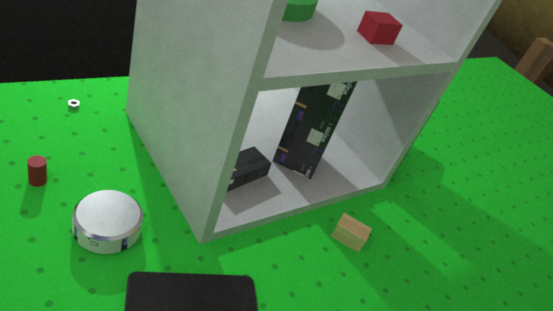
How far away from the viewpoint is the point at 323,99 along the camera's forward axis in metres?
0.69

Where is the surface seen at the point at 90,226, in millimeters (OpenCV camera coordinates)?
(-228, 87, 563)

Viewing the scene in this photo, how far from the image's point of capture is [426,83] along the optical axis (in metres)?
0.72

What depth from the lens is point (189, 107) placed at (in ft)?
1.93

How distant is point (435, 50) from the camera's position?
68.0cm

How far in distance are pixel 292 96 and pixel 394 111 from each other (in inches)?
9.85

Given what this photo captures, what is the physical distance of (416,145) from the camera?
994 millimetres

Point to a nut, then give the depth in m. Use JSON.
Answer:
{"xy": [73, 104], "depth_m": 0.770}

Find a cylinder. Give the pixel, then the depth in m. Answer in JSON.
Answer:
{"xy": [37, 171], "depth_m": 0.608}

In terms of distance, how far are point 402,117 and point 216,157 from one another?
362mm

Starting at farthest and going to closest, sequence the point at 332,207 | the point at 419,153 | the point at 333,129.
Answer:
1. the point at 419,153
2. the point at 332,207
3. the point at 333,129

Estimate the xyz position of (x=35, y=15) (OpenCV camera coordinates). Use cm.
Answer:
(-96.3, -56.1, 183.8)

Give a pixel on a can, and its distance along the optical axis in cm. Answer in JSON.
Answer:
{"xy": [107, 221], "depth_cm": 57.5}

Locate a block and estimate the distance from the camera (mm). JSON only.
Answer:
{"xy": [351, 232], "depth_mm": 697}

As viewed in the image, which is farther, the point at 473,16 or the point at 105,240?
the point at 473,16

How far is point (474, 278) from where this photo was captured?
0.74 meters

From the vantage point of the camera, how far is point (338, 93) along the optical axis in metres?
0.68

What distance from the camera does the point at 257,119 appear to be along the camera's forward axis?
0.86 metres

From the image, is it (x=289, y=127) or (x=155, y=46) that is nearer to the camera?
(x=155, y=46)

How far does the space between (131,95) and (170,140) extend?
0.501 feet

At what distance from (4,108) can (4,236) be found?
25.1 centimetres
